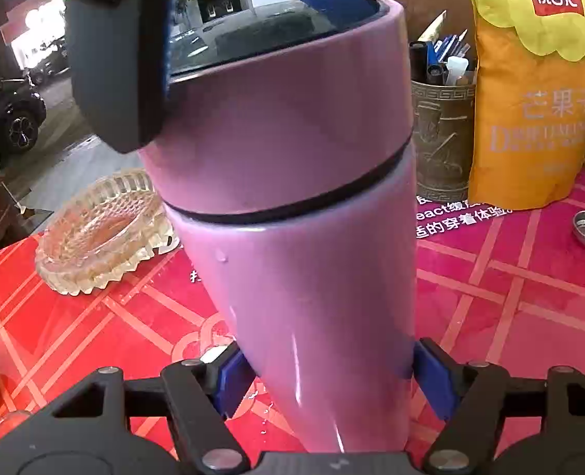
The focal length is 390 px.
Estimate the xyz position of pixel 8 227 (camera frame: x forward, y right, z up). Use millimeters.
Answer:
(1952, -1793, 85)

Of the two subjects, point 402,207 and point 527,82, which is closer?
point 402,207

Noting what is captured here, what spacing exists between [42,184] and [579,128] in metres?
3.388

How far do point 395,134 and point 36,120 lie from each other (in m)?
3.795

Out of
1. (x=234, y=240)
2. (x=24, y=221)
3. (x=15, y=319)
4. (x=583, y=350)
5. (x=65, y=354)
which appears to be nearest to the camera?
(x=234, y=240)

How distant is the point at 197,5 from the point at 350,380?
10.449 ft

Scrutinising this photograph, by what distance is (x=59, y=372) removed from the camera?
306 mm

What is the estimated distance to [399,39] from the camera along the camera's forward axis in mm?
60

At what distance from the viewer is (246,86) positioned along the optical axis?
53 mm

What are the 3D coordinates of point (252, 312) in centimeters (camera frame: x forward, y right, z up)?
(8.9, -1.0, -1.7)

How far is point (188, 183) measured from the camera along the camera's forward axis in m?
0.066

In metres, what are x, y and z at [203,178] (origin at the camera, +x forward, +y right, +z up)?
(0.064, -0.015, 0.010)

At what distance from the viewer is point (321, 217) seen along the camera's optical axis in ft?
0.229

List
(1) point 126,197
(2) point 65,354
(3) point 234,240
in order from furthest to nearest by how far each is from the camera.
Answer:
(1) point 126,197
(2) point 65,354
(3) point 234,240

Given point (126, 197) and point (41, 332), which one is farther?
point (126, 197)

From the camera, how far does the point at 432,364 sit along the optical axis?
0.365 ft

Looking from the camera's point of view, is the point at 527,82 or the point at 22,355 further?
the point at 22,355

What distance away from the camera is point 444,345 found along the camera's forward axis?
9.91 inches

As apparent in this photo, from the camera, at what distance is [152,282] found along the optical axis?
37.0 centimetres

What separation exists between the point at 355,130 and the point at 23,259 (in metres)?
0.581

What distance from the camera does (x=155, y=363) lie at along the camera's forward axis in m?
0.295

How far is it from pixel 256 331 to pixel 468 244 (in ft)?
0.905

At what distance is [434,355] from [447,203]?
27.9 centimetres
